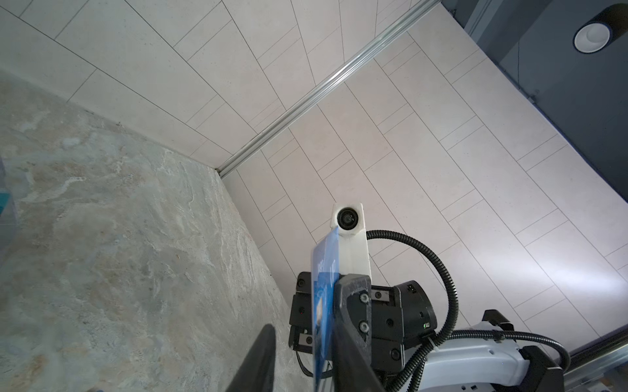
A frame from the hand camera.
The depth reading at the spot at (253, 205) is 84.0 cm.
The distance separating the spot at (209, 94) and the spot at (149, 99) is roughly 13.6 cm.
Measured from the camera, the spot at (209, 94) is 57.9 cm away.
